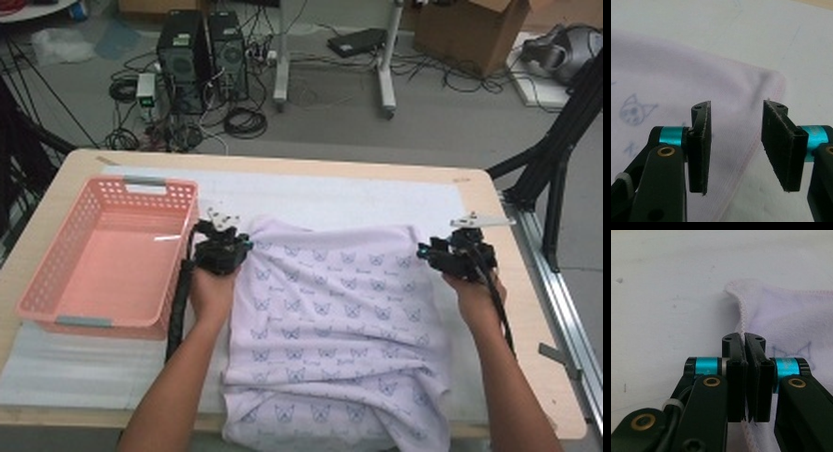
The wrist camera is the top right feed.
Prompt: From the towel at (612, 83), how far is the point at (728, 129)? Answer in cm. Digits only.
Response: 11.6

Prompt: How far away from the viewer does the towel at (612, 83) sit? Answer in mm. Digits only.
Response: 183

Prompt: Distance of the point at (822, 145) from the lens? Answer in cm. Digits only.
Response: 7.2

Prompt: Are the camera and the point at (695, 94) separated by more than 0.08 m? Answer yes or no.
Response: yes

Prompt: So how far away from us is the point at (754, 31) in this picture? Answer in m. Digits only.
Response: 0.222

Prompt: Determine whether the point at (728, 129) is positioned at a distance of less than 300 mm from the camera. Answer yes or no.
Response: yes

